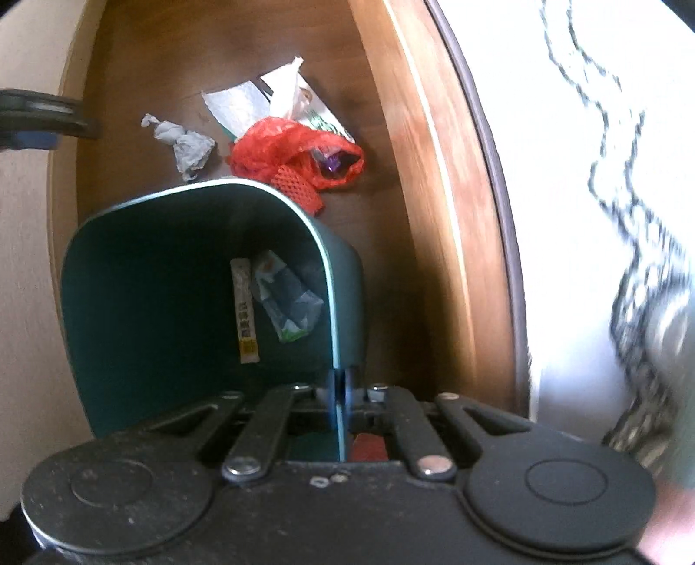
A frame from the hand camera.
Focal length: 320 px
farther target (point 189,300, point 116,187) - point 116,187
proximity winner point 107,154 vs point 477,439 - point 477,439
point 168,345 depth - 10 inches
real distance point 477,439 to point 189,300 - 11 inches
